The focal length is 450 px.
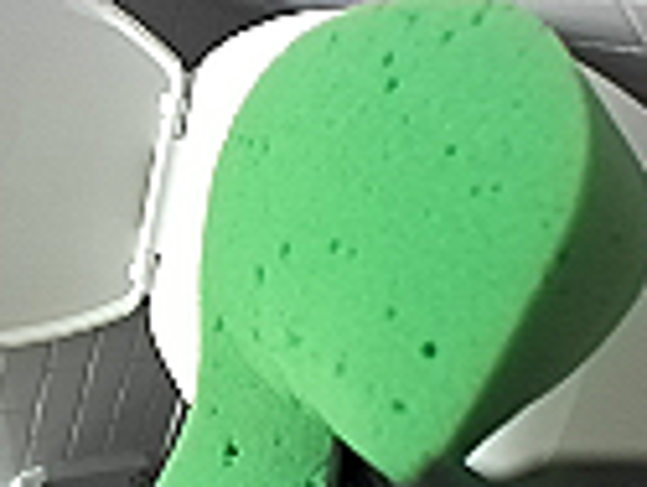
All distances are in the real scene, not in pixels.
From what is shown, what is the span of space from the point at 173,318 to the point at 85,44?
0.928 ft

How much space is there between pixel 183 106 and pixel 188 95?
1.3 centimetres

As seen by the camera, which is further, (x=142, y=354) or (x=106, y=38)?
(x=142, y=354)

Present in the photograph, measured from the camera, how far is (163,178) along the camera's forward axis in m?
0.473

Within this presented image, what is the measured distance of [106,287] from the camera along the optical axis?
0.483 meters

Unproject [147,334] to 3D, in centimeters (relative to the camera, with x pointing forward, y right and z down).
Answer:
(92.1, -36.7, 18.9)

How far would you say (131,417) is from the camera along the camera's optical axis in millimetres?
986

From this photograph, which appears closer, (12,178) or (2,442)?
(12,178)

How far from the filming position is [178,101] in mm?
464

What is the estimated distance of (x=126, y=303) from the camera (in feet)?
1.623

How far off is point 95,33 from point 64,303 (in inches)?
10.74

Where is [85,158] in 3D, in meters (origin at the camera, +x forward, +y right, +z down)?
(0.443, -0.241, -0.086)

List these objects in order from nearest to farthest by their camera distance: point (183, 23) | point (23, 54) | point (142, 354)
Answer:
1. point (23, 54)
2. point (183, 23)
3. point (142, 354)

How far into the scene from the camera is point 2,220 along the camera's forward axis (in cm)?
41.4

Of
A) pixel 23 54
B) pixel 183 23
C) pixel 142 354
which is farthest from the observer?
pixel 142 354

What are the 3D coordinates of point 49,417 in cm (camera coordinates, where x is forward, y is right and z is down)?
(83.3, -52.7, 33.4)

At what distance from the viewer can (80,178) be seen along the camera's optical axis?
445 millimetres

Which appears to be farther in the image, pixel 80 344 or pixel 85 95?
pixel 80 344

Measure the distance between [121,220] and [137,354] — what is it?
0.549 meters

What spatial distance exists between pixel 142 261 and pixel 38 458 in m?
0.657

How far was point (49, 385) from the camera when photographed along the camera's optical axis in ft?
2.643

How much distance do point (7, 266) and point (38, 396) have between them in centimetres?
50.6

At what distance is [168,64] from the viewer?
45.5 cm
